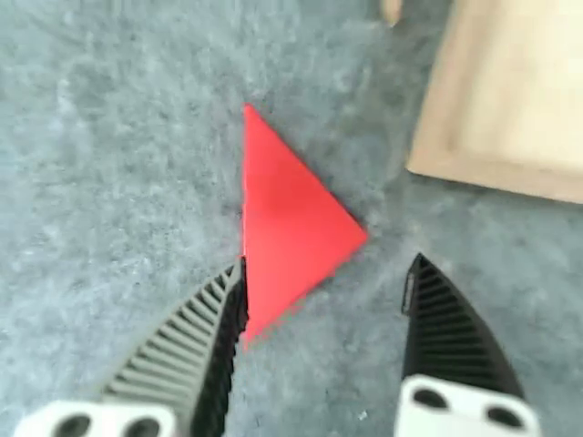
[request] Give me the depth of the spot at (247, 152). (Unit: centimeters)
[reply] It's roughly 14.7 centimeters from the lens.
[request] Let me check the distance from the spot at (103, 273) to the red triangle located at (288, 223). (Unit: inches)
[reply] I'd say 3.0 inches.
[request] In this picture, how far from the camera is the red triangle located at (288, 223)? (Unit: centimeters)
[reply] The depth is 15.4 centimeters.
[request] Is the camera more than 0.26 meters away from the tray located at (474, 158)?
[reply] no
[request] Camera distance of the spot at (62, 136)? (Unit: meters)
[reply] It's 0.146 meters away.
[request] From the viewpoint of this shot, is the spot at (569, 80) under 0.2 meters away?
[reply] yes
